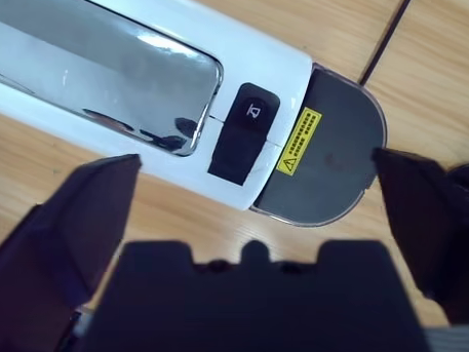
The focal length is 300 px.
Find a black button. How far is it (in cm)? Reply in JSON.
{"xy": [242, 130], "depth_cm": 14.3}
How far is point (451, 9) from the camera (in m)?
0.338
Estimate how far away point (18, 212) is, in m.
0.379
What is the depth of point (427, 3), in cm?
33.6
